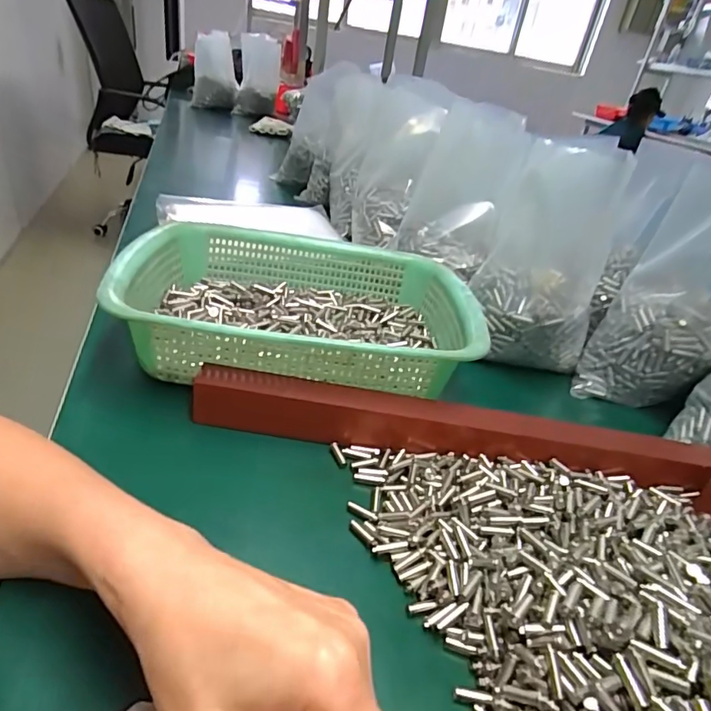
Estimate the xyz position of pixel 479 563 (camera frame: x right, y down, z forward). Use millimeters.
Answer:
(70, 117, 277)

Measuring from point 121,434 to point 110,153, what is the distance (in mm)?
2406

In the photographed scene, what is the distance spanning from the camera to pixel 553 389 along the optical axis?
0.503m

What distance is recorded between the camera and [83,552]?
193mm

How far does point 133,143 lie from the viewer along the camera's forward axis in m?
2.258

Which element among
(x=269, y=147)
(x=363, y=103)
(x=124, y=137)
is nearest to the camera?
(x=363, y=103)

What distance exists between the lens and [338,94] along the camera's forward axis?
910 millimetres

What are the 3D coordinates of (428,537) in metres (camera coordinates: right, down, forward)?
(0.044, 0.110, 0.298)

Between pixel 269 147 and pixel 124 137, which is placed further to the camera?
pixel 124 137

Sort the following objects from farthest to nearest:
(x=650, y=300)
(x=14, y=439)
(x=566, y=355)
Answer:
(x=566, y=355) → (x=650, y=300) → (x=14, y=439)

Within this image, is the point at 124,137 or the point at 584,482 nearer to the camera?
the point at 584,482

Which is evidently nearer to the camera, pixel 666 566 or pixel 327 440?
pixel 666 566

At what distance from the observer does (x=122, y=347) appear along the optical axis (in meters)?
0.373

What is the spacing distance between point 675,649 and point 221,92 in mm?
1777

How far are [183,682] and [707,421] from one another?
428 mm

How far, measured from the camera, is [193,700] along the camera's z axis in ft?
0.530

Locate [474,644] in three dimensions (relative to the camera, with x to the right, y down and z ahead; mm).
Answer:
(60, 146, 249)

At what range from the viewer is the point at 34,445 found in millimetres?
256

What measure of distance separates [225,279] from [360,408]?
0.256 meters

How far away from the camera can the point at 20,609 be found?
0.752 feet

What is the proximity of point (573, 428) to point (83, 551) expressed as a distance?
327mm

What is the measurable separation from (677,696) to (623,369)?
1.071 ft

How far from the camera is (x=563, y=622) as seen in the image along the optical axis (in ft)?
0.791
